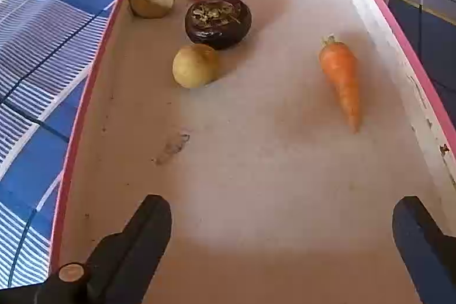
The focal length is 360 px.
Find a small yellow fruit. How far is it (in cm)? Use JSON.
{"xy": [195, 65], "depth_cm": 19.1}
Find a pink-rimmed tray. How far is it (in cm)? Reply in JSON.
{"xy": [424, 80], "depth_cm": 19.9}
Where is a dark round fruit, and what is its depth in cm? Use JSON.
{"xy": [218, 21], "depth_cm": 21.9}
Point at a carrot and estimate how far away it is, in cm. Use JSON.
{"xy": [342, 80], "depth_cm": 20.9}
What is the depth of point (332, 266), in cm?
14.6
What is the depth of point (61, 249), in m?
0.11
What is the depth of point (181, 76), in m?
0.19
